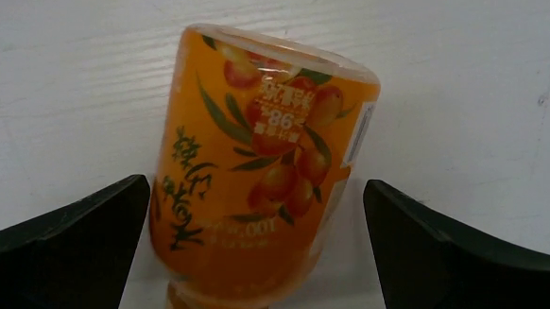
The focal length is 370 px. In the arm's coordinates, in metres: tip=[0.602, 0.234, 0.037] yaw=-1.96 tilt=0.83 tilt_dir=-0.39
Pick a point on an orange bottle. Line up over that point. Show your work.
Orange bottle: pixel (261, 190)
Where the gripper would land: (255, 189)
Error right in the image ≈ 0.004 m
Error up in the image ≈ 0.008 m
Image right, in the arm's axes = (cos(yaw), sin(yaw)) = (cos(-1.96), sin(-1.96)) = (-0.379, -0.925)
Image up, in the arm's axes = (-sin(yaw), cos(yaw)) = (0.925, -0.379)
Move = error right * image right + error up * image up = 0.004 * (-0.379, -0.925) + 0.008 * (0.925, -0.379) = (0.006, -0.007) m
New position = tip + move = (0.602, 0.234) + (0.006, -0.007) = (0.608, 0.227) m
Length of the move = sqrt(0.006^2 + (-0.007)^2) = 0.009 m
Lined up already (within 0.02 m)? 0.009 < 0.02, so yes
